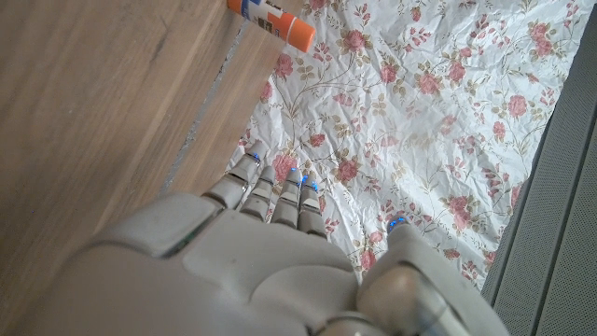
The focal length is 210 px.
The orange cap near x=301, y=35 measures 2.6 centimeters across.
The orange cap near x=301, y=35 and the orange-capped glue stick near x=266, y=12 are 4.6 centimeters apart.
